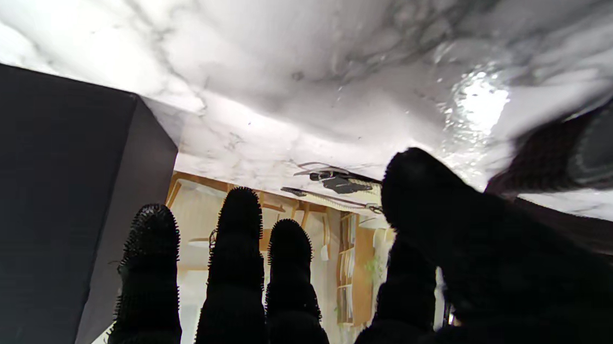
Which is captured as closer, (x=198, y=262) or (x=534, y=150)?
(x=534, y=150)

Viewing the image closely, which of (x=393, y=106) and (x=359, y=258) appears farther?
(x=359, y=258)

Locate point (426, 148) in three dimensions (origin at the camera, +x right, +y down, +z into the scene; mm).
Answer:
(70, -14, 180)

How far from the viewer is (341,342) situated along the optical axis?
3.146 feet

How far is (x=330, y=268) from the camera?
96.7 centimetres

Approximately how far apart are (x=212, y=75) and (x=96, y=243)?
0.11 metres

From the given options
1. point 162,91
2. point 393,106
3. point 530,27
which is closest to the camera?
point 530,27

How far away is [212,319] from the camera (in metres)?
0.08

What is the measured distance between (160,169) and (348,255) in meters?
0.91

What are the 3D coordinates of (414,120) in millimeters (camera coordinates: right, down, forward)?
(50, -24, 143)

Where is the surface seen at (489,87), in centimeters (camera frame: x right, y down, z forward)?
(6.3, -2.9, 10.7)

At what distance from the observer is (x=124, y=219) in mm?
177

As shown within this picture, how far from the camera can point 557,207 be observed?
276 millimetres

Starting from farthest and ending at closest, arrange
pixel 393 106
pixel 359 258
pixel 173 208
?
1. pixel 359 258
2. pixel 173 208
3. pixel 393 106

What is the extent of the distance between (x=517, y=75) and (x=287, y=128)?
0.12 metres

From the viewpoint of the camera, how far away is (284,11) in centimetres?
8.4

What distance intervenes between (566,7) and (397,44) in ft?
0.12

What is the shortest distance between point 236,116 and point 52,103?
10.0cm

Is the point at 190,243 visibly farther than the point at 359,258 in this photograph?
No

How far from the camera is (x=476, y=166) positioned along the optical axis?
19.9cm

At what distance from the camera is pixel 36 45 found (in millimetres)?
121

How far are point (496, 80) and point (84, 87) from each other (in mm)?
195

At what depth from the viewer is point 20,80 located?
15.2cm
